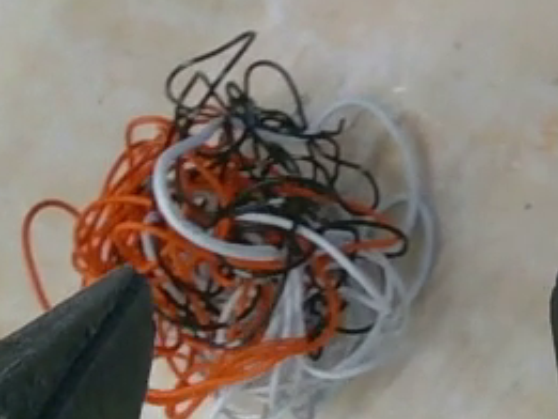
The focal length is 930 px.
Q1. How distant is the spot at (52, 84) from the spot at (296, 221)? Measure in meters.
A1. Approximately 0.156 m.

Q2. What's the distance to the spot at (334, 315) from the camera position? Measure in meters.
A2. Approximately 0.236 m.

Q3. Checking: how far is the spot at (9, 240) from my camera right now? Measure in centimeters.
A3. Approximately 35.2 cm.

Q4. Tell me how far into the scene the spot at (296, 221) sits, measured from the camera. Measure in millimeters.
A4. Approximately 234 mm.

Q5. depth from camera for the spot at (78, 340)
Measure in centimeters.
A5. Approximately 11.5 cm.

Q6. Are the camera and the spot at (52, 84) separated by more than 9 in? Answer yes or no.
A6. Yes.

